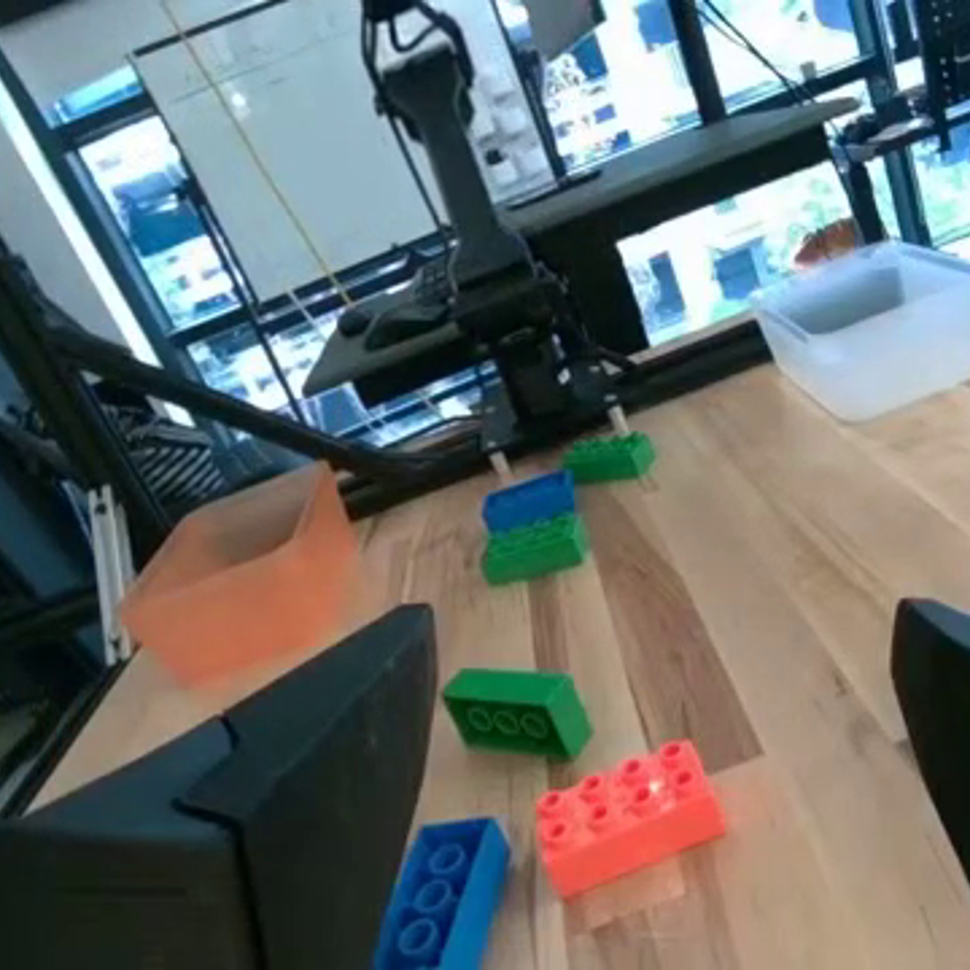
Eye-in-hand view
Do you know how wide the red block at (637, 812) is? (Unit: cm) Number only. 3
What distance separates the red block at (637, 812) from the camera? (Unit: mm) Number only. 311
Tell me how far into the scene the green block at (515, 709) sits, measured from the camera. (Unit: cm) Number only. 38
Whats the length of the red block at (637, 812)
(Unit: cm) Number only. 6
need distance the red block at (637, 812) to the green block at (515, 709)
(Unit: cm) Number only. 9
